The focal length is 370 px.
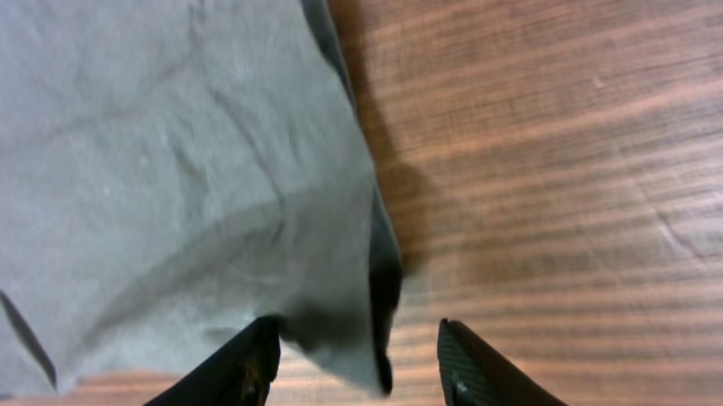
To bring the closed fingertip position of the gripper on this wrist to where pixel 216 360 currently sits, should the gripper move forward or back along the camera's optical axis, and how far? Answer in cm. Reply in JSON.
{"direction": "back", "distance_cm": 2.8}

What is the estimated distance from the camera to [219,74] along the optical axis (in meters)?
0.096

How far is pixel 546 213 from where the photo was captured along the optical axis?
0.294ft

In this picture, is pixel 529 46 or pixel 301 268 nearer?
pixel 529 46

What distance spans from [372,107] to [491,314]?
69 mm

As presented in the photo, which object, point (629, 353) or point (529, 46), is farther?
point (629, 353)

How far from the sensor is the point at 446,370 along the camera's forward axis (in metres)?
0.089

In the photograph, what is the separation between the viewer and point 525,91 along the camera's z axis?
0.079 meters

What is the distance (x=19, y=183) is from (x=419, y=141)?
0.149m

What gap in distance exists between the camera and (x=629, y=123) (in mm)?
76

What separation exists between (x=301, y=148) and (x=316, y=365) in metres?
0.086

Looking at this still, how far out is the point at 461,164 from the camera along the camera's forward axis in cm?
9.0

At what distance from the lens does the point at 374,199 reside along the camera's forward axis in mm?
100

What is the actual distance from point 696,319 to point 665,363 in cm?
1.7

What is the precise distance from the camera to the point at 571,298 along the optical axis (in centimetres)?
9.8

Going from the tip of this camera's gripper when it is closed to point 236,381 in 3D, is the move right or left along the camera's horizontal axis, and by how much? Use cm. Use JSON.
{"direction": "left", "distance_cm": 2.2}

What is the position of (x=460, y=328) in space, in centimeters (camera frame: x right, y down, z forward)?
(2.3, 2.9, 8.3)

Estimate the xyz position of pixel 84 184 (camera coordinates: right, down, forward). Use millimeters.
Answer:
(-96, -6, 127)

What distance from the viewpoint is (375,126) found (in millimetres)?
91

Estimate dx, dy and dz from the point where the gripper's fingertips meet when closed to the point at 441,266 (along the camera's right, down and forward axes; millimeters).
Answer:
(24, -16, 9)

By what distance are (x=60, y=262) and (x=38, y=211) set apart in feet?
0.075

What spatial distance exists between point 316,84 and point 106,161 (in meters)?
0.080

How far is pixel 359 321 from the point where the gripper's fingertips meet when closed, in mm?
23

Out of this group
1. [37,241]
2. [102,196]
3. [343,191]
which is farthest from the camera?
[37,241]

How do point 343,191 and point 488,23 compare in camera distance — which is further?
point 343,191

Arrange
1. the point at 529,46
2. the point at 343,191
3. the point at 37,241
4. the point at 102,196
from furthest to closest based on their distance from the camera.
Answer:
1. the point at 37,241
2. the point at 102,196
3. the point at 343,191
4. the point at 529,46

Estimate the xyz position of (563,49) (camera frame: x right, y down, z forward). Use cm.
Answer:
(4.2, -3.1, 7.4)
